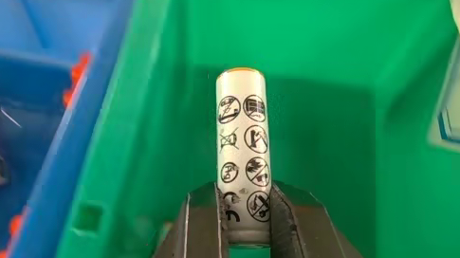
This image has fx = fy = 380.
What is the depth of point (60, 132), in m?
0.129
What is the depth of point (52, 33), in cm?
19.8
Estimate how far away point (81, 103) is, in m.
0.135
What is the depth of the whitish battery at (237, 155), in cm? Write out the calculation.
Actual size ~ 1.3 cm
Edges: (217, 156), (270, 155)
Size in pixels = sqrt((270 - 217)**2 + (156 - 155)**2) = 53 px
Depth = focal length * actual size / size in pixels = 380 * 1.3 / 53 = 9.3 cm
